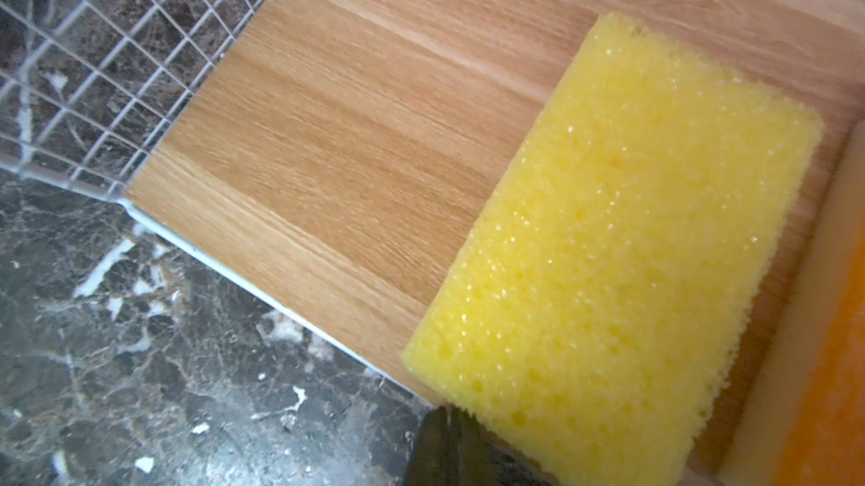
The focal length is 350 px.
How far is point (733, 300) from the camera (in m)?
0.090
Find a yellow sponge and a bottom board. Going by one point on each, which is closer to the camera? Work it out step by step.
Yellow sponge: pixel (609, 252), depth ≈ 9.4 cm
Bottom board: pixel (355, 122), depth ≈ 12.6 cm
Compare the depths: 9.4 < 12.6
Answer: yellow sponge
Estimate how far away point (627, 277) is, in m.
0.092
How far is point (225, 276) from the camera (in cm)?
12.9
